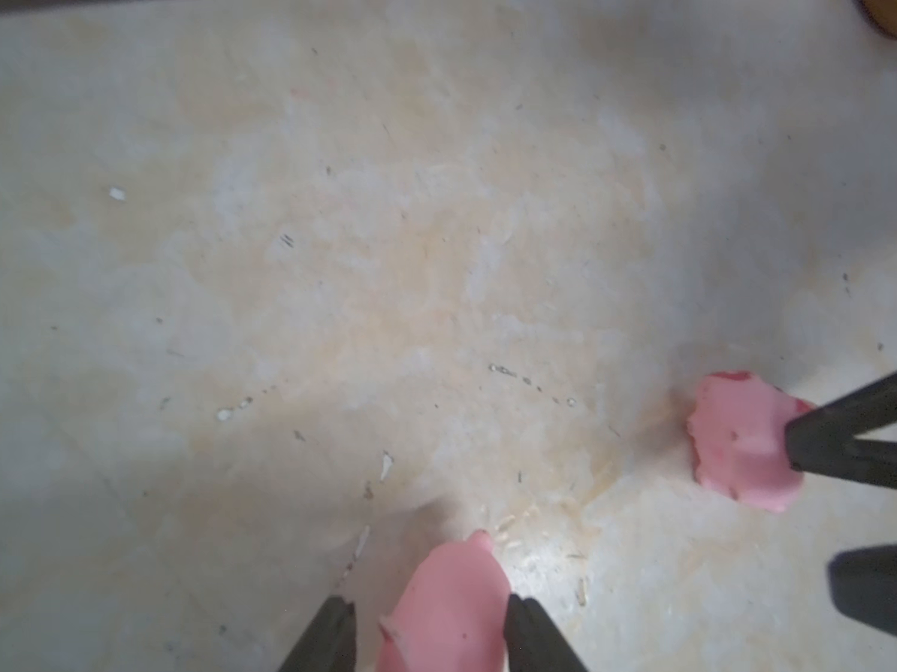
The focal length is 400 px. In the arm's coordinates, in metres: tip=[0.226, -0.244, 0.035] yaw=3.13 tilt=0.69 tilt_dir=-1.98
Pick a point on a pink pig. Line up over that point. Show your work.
Pink pig: at (443, 650)
Going straight down, the gripper lands at: (416, 603)
Gap right in the picture ≈ 0.002 m
Gap up in the picture ≈ -0.005 m
Picture right, in the arm's axes = (cos(yaw), sin(yaw)) = (cos(3.13), sin(3.13)) = (-1.000, 0.012)
Picture up, in the arm's axes = (-sin(yaw), cos(yaw)) = (-0.012, -1.000)
Move = gap right × picture right + gap up × picture up = 0.002 × (-1.000, 0.012) + (-0.005) × (-0.012, -1.000) = (-0.002, 0.005) m
Goal = tip + move = (0.226, -0.244) + (-0.002, 0.005) = (0.224, -0.239) m
Length of the move = √((-0.002)² + 0.005²) = 0.005 m
Already lined up (within 0.02 m)? 0.005 < 0.02, so yes
